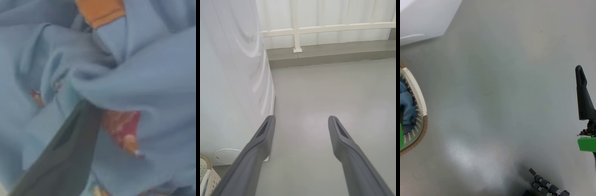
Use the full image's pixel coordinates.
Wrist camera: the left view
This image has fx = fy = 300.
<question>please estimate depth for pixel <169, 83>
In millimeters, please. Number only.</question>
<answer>91</answer>
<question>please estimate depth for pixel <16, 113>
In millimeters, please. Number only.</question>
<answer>124</answer>
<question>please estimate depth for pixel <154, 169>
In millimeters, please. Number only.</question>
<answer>104</answer>
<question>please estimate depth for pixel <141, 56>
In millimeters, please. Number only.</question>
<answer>92</answer>
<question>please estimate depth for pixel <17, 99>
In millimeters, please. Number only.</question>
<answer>122</answer>
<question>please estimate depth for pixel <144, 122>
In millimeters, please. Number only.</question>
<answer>99</answer>
